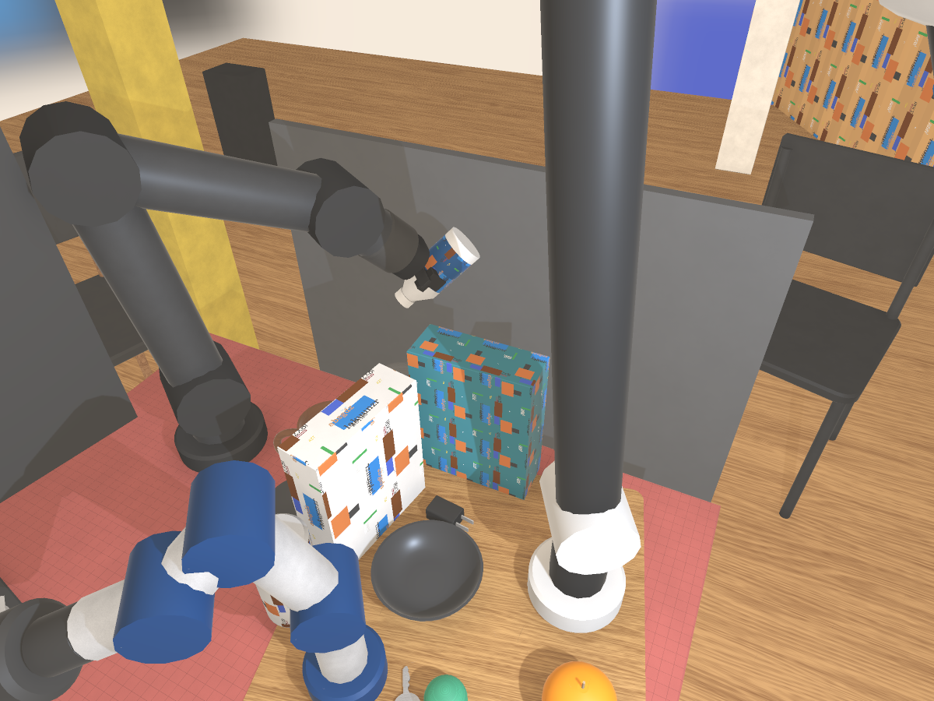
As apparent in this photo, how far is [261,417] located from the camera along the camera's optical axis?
906mm

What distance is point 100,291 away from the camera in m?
1.820

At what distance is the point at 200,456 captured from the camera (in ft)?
2.790

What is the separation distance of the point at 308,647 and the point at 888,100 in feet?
12.575

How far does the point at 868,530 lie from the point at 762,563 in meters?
0.333

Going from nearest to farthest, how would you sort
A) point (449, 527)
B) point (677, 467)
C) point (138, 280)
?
point (138, 280), point (449, 527), point (677, 467)

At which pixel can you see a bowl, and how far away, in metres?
(426, 570), 0.748 metres

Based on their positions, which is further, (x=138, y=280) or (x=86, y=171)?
(x=138, y=280)

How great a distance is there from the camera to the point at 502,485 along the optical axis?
0.831m

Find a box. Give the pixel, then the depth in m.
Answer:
(480, 408), 0.761 m

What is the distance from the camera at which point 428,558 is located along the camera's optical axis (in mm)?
761

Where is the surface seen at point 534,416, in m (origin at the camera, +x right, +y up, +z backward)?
(0.079, -0.078, -0.754)

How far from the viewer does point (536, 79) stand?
15.858 ft

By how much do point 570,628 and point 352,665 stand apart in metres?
0.234

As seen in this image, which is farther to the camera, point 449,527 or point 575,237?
point 449,527

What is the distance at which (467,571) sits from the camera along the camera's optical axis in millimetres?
739

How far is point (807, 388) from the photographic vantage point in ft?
4.927

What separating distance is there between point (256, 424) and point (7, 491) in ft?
0.964

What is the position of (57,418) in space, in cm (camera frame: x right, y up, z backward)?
(-44.4, -7.4, -69.3)
